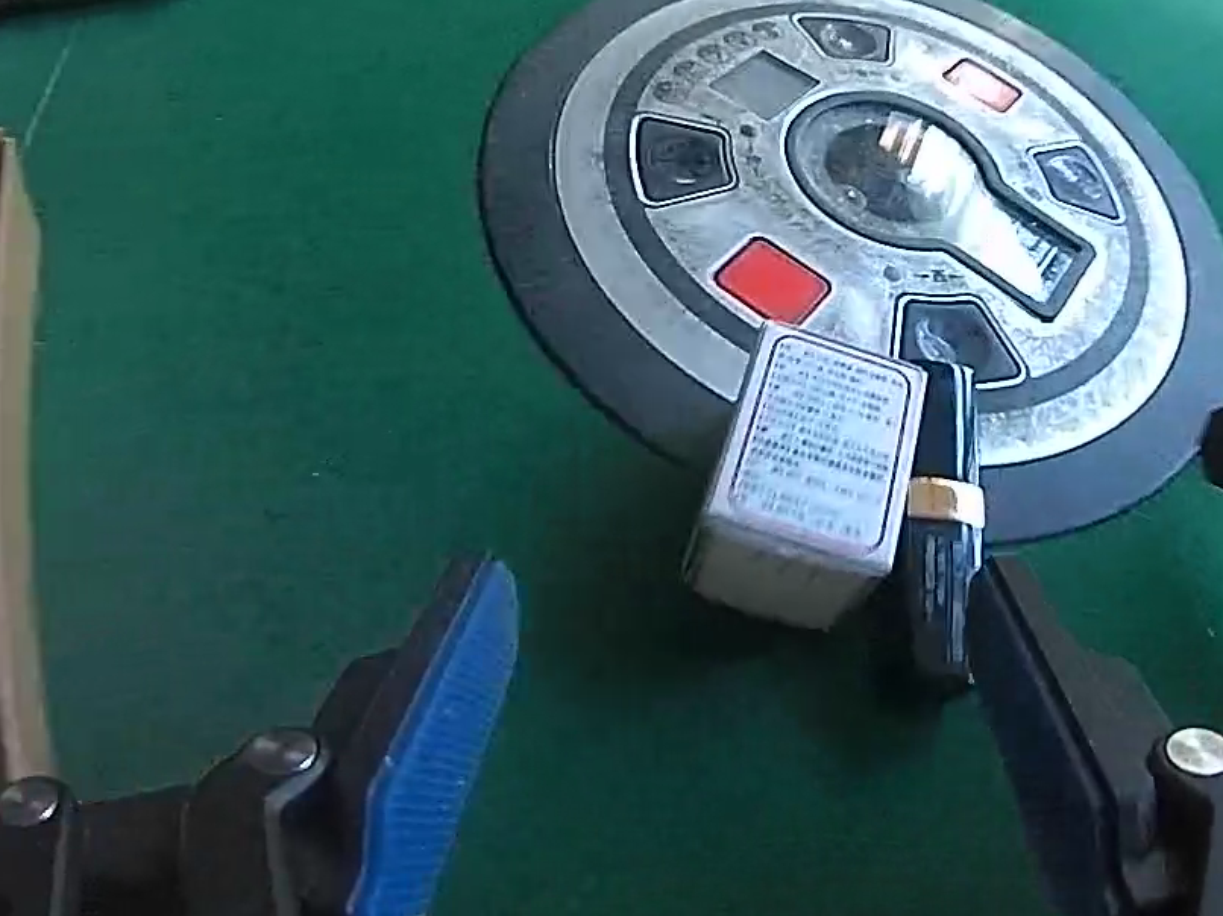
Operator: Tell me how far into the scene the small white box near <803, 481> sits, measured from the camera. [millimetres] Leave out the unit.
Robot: 159
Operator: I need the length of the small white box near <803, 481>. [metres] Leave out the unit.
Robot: 0.053
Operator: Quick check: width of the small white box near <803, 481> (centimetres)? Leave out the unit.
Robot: 3.4
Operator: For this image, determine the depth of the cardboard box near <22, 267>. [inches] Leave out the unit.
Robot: 6.8
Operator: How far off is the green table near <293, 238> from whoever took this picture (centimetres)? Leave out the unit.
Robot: 21.1
